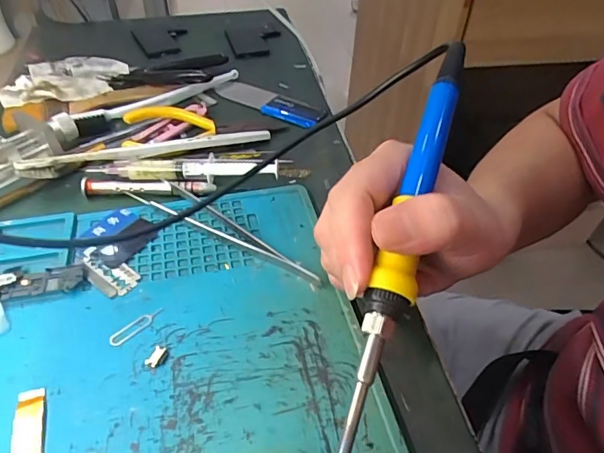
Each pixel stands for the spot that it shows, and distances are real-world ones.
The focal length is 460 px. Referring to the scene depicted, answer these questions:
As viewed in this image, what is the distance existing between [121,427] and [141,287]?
8.3cm

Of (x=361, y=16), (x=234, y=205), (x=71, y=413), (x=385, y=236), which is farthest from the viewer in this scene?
(x=361, y=16)

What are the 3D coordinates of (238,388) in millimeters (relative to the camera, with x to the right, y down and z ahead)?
(-31, 80, 223)

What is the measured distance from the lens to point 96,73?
1.472ft

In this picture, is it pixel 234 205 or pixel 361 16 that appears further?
pixel 361 16

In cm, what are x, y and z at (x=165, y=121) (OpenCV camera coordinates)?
(-11.4, -8.7, 38.4)

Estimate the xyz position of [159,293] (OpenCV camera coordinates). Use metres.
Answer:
(-0.082, 0.039, 0.262)

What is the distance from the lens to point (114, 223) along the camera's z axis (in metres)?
0.30

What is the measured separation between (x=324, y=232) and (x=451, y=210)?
0.06m

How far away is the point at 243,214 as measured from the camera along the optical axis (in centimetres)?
31.5

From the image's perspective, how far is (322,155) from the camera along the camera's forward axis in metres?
0.37

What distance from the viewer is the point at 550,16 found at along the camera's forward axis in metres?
0.75

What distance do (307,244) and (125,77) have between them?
27.6 cm

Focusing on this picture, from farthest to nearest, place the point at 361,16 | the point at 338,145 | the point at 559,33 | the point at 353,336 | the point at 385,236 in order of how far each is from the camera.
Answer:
the point at 361,16 > the point at 559,33 > the point at 338,145 > the point at 353,336 > the point at 385,236

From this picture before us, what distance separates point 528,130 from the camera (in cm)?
40.8

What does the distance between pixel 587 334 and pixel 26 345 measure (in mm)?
406

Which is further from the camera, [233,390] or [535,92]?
[535,92]

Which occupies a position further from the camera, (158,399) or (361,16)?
(361,16)

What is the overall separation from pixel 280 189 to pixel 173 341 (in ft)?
0.45

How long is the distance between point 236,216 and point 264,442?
0.504 ft

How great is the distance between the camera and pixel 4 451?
7.69 inches

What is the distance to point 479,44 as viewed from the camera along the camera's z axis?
0.76 metres

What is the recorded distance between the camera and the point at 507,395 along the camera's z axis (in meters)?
0.44
